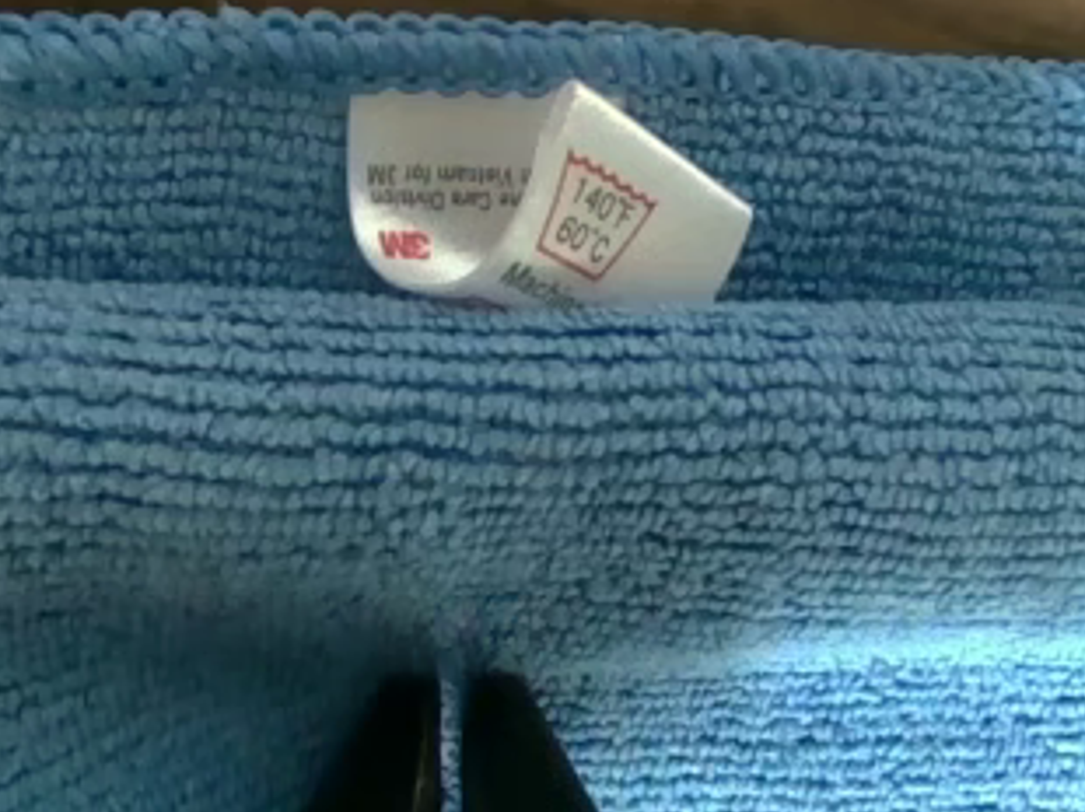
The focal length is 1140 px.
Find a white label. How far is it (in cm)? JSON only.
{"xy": [523, 204], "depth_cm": 8.1}
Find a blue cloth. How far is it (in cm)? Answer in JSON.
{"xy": [988, 554], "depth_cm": 8.3}
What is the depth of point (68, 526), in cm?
6.9
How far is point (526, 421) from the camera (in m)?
0.075
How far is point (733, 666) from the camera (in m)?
0.093
